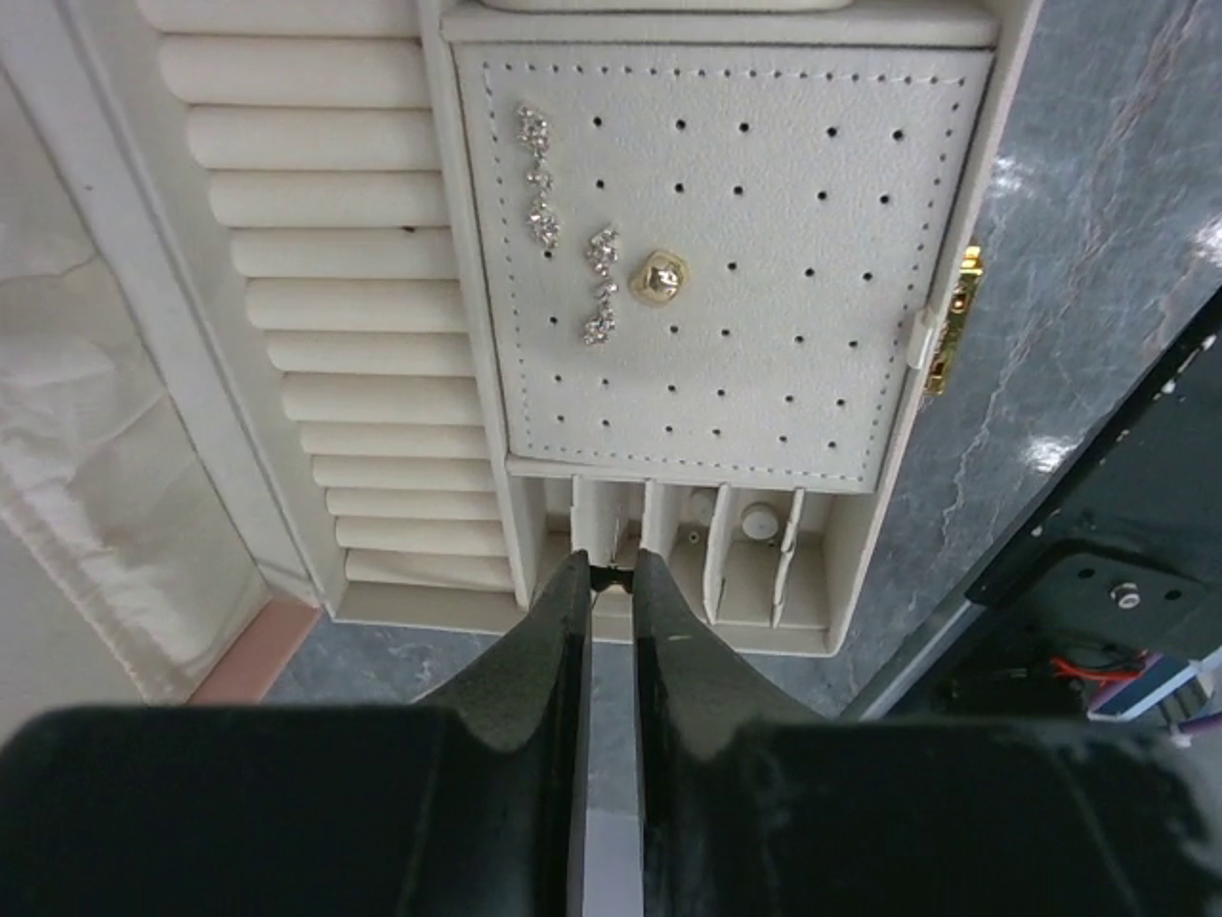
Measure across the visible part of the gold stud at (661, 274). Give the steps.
Real size ~ 1.1 cm
Edge pixels: (645, 301), (674, 256)
Size in the image = sqrt((674 - 645)**2 + (301 - 256)**2) = 54 px
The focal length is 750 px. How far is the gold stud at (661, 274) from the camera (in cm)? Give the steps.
Depth = focal length * real size / size in the image = 750 * 1.1 / 54 = 15.3 cm
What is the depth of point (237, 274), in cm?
17.9
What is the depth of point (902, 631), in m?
0.35
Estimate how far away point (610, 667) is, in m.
0.09
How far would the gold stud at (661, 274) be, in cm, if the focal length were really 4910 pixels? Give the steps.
Depth = focal length * real size / size in the image = 4910 * 1.1 / 54 = 100.0 cm
